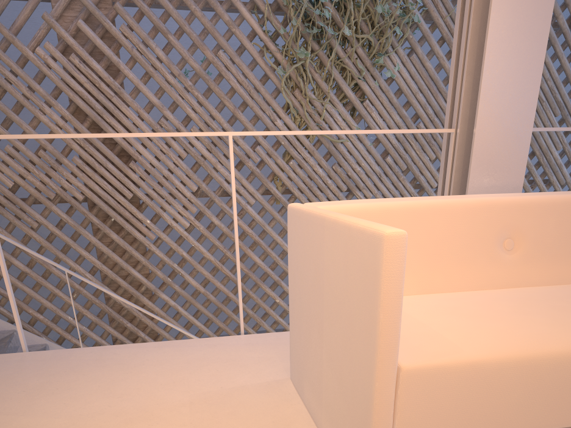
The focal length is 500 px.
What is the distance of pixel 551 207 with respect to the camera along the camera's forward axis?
0.98 m

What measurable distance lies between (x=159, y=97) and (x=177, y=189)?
392mm

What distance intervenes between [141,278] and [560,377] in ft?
7.64

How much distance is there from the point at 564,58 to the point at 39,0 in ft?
8.69

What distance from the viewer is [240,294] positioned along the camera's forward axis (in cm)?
136

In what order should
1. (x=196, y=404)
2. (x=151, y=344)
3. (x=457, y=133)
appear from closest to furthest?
1. (x=196, y=404)
2. (x=151, y=344)
3. (x=457, y=133)

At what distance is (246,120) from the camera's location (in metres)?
2.78

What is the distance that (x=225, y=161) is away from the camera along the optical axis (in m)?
2.75

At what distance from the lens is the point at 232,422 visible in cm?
83

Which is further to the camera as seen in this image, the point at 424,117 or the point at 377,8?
the point at 424,117

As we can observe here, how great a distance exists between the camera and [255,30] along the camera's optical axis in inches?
109

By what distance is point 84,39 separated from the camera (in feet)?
8.65

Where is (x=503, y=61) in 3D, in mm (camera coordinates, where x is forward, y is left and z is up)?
(1347, -489, 314)

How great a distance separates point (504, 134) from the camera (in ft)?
4.47

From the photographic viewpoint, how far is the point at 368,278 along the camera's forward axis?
1.88 feet

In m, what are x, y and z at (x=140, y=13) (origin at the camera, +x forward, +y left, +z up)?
(2.67, 0.63, 0.80)

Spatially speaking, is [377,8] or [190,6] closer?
[190,6]

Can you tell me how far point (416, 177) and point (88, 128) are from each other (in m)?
1.70

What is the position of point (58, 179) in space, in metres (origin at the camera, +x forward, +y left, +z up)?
(2.53, 1.04, 0.14)

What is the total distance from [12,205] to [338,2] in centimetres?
180

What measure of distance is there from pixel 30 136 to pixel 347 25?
196 centimetres

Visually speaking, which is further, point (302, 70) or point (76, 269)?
point (302, 70)

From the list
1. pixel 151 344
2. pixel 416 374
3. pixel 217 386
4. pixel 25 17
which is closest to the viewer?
pixel 416 374
